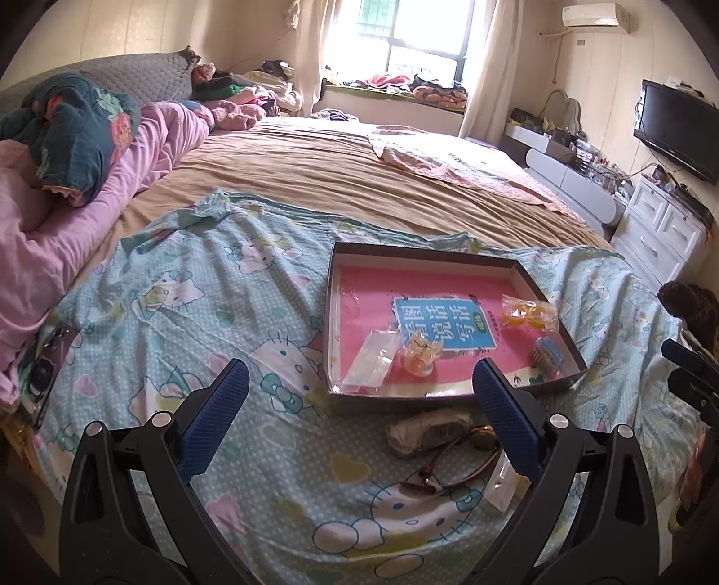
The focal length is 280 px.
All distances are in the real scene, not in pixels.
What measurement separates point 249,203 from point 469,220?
48.1cm

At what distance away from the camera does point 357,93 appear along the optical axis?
227.0 cm

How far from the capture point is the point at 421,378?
0.261m

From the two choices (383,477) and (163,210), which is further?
(163,210)

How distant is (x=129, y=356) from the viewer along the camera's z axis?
0.215 meters

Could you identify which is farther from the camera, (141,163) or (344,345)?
(141,163)

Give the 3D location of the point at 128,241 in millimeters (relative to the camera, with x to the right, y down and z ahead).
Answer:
(-397, -79, 349)

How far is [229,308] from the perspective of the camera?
308 mm

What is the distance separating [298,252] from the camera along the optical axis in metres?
0.402

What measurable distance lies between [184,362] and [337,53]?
11.086 ft

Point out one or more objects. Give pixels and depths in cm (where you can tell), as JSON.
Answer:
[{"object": "clear bag", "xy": [373, 360]}, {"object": "shallow dark-walled box", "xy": [417, 263], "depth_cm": 39.6}, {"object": "phone", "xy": [49, 360]}, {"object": "TV", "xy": [678, 126]}, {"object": "red-brown cord necklace", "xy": [426, 474]}, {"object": "white dresser", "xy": [655, 225]}]

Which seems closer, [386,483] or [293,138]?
[386,483]

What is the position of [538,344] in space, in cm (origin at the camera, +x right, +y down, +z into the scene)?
(21.2, 6.7, 27.4)

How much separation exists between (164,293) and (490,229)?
62.8 cm

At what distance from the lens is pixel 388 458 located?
0.197 metres

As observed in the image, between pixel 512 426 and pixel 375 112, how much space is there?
291.6 cm

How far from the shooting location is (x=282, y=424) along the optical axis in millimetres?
208

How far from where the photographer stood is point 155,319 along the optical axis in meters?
0.265
